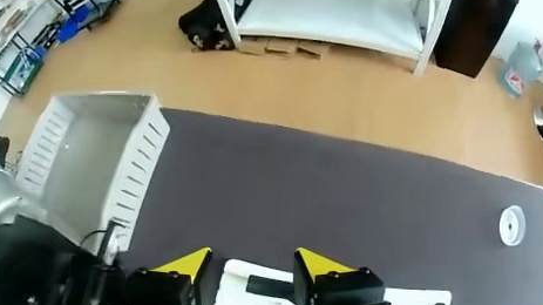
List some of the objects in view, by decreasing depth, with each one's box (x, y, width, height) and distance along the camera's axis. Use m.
- cardboard box: [238, 38, 29, 17], 1.416 m
- cardboard box: [265, 39, 32, 18], 1.365 m
- cardboard box: [297, 40, 34, 20], 1.318 m
- white plastic basket: [16, 93, 153, 158], 0.400 m

